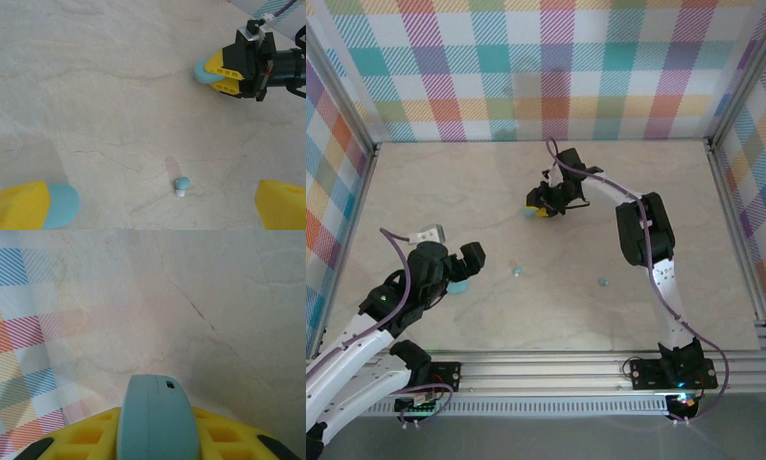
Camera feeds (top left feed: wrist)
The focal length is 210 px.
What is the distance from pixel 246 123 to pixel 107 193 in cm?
29.5

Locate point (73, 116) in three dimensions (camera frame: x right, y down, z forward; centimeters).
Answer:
(-10.1, 0.1, 25.9)

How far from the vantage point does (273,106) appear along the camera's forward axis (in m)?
0.464

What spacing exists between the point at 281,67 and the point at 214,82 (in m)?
0.104

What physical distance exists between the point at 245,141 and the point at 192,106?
125 millimetres

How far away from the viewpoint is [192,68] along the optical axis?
0.390 m

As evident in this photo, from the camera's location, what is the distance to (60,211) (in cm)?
19.5

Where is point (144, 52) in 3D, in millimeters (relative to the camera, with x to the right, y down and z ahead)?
(-16, -106, 350)

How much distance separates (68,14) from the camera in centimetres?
31.0

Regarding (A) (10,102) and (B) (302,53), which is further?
(B) (302,53)

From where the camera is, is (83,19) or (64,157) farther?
(83,19)

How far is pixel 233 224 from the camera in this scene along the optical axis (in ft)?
1.001

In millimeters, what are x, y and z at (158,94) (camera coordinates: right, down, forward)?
(9, -32, 330)

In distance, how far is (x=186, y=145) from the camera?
0.319 metres

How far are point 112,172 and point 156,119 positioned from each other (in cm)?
10.3

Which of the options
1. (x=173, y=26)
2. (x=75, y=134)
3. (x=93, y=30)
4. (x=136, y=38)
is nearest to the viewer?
(x=75, y=134)

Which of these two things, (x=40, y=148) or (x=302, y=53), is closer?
(x=40, y=148)

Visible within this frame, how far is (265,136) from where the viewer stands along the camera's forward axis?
0.412 m

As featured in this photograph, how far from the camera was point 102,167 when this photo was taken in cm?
25.1

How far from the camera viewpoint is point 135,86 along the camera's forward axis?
0.317m

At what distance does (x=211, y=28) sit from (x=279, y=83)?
0.223 metres

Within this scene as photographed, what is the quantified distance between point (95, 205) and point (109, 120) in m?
0.106

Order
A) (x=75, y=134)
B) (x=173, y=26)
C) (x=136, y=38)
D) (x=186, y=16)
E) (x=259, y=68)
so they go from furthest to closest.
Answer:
1. (x=186, y=16)
2. (x=173, y=26)
3. (x=136, y=38)
4. (x=259, y=68)
5. (x=75, y=134)
